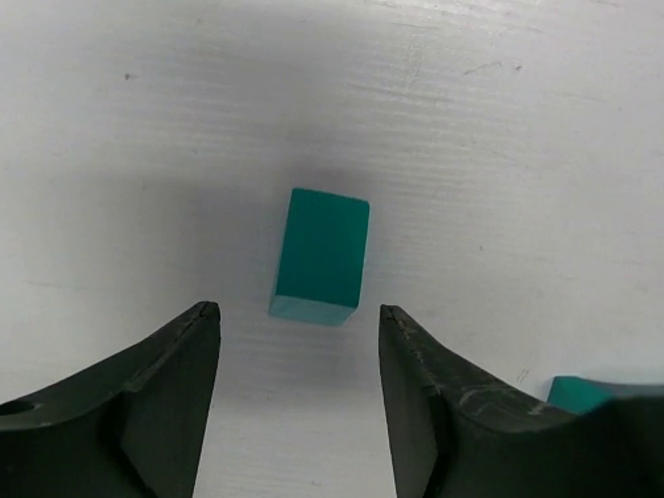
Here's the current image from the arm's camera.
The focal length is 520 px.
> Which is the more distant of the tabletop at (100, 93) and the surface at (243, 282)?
surface at (243, 282)
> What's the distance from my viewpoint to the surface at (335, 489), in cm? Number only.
22.7
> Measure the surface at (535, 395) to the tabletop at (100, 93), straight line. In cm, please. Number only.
18.9
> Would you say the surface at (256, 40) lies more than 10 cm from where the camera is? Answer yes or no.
yes
